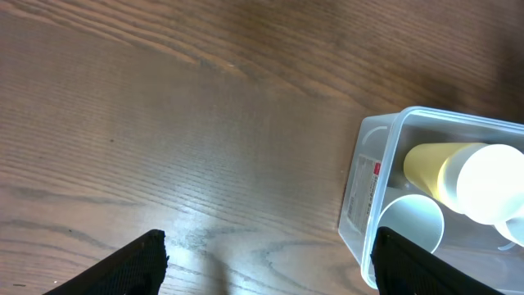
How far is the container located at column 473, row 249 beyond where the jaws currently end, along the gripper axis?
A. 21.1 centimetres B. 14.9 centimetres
A.
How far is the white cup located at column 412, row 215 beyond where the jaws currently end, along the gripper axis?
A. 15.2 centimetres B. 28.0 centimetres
A.
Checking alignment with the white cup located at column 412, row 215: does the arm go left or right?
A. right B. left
A.
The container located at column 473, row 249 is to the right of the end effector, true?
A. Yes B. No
A.
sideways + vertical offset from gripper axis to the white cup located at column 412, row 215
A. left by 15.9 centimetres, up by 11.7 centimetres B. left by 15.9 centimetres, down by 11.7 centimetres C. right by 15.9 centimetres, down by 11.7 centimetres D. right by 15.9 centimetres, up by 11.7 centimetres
C.
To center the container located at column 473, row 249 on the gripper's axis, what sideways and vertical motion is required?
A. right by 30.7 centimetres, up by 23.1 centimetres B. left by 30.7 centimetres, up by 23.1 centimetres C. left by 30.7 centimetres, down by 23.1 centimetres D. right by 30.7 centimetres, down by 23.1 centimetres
D.
